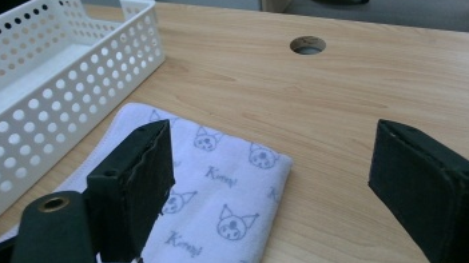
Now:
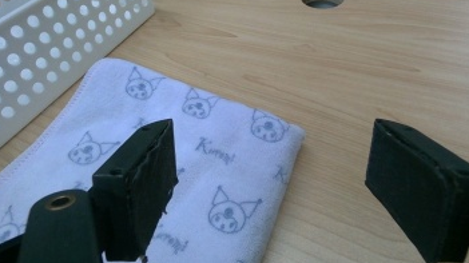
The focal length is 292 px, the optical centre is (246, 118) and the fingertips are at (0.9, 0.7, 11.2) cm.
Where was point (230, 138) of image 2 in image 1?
[233, 166]
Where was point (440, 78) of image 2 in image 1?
[403, 112]
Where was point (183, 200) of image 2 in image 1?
[197, 216]
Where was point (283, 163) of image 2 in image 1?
[275, 185]
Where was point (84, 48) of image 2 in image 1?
[109, 93]
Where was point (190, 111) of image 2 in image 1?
[200, 145]
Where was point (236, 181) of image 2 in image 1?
[238, 200]
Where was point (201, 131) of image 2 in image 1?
[209, 161]
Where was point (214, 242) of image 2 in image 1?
[222, 247]
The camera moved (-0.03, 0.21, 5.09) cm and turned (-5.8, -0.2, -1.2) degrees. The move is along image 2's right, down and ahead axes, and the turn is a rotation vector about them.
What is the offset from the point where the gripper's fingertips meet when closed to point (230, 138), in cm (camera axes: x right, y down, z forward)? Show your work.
Match in image 1: (233, 166)
Lens distortion: small
Corrected for the turn = (233, 166) rotated by (5.8, 0.2, 1.2) degrees = (233, 136)
Disparity in x = 233 - 230 = 3 px, too small to triangulate
Estimated depth: about 18.5 cm
Right of the camera = (x - centre x) * depth / focal length = (230 - 246) * 18.5 / 292 = -1.0 cm
Down from the camera = (y - centre y) * depth / focal length = (138 - 118) * 18.5 / 292 = 1.3 cm
Offset = (right, down, depth) - fingertips = (-1.0, 1.3, 18.5) - (0.9, 0.7, 11.2) = (-1.9, 0.6, 7.3) cm
Is that point where the fingertips would close? no
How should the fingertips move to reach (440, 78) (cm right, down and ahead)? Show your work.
Match in image 1: (403, 112)
Lens distortion: small
Corrected for the turn = (403, 112) rotated by (5.8, 0.2, 1.2) degrees = (406, 86)
Disparity in x = 406 - 440 = -34 px
Pixels from centre = 406 - 246 = 160 px
Depth = (focal length * move right - pixels from centre * move ahead) / disparity = (292 * (-0.03) - 160 * 5.09) / (-34) = (-8.76 - 814.4) / (-34) = -823.16 / (-34) = 24.2 cm
Right of the camera = (x - centre x) * depth / focal length = (440 - 246) * 24.2 / 292 = 16.1 cm
Down from the camera = (y - centre y) * depth / focal length = (78 - 118) * 24.2 / 292 = -3.3 cm
Offset = (right, down, depth) - fingertips = (16.1, -3.3, 24.2) - (0.9, 0.7, 11.2) = (15.2, -4.0, 13.0) cm
Is that point where the fingertips would close? no
